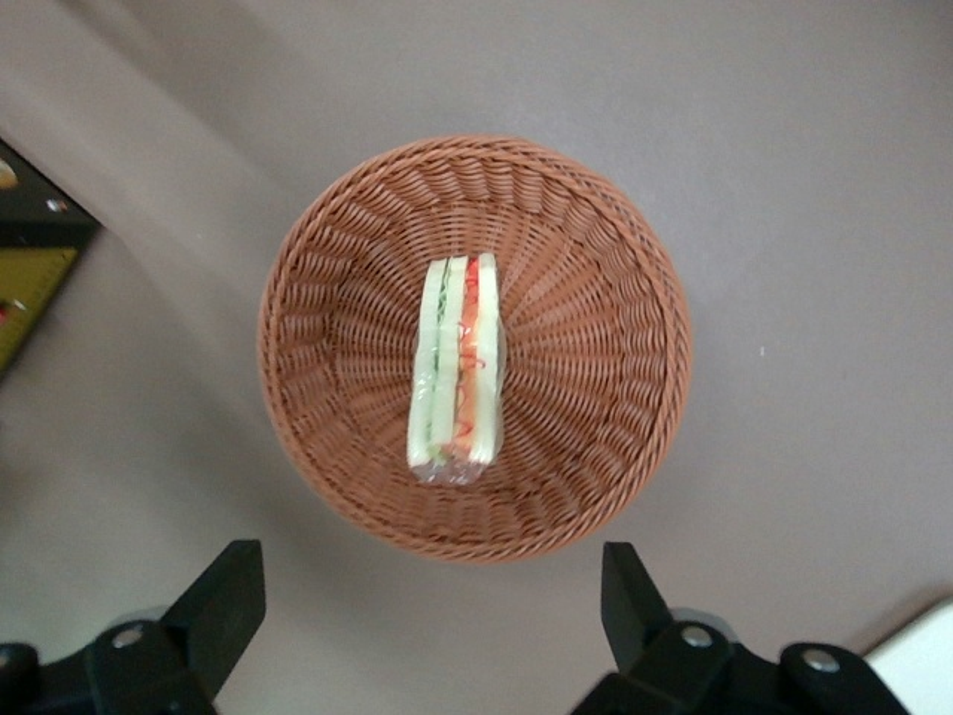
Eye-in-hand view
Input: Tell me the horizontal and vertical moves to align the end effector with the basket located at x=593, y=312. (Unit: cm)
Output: I'd say 9.5 centimeters to the right and 4.8 centimeters up.
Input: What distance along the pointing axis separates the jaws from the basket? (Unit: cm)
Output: Roughly 26.3 centimeters.
